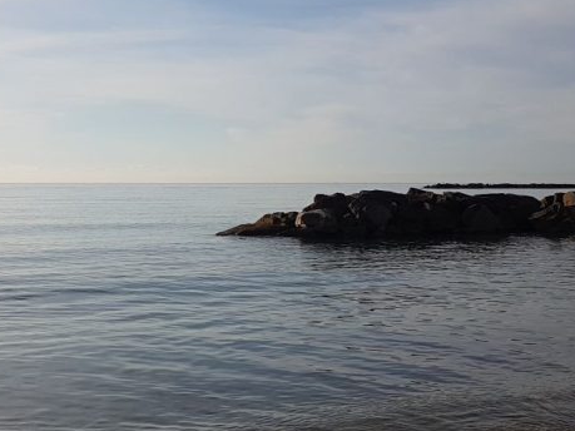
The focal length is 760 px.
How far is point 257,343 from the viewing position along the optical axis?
50.1 ft

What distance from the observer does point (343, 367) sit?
1308cm

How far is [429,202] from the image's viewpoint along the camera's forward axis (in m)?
48.3

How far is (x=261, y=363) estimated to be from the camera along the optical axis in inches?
527

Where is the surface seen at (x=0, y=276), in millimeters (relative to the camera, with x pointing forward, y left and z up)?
(26545, 10400, -2221)

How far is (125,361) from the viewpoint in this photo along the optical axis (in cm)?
1328

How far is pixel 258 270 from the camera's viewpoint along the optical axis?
29.5 m

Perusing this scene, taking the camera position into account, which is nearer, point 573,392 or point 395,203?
point 573,392

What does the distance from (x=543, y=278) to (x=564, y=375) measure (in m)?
14.5

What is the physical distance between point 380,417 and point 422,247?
3017cm

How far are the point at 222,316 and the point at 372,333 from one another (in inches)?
160

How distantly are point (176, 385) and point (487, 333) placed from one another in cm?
748

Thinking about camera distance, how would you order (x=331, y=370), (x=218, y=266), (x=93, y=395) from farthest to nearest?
1. (x=218, y=266)
2. (x=331, y=370)
3. (x=93, y=395)

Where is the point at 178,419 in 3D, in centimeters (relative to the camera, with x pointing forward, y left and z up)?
(987, 144, -268)

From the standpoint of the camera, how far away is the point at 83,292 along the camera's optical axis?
22.4 meters

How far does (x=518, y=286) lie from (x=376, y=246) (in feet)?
52.9

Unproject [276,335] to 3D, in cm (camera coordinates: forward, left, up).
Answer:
(1625, 28, -256)

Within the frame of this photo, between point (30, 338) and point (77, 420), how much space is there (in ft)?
20.2

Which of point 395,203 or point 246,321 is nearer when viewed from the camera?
point 246,321

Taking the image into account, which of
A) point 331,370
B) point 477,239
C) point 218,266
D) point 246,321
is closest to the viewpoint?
point 331,370

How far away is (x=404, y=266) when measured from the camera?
101ft

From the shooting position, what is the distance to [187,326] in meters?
17.1

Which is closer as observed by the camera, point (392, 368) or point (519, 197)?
point (392, 368)
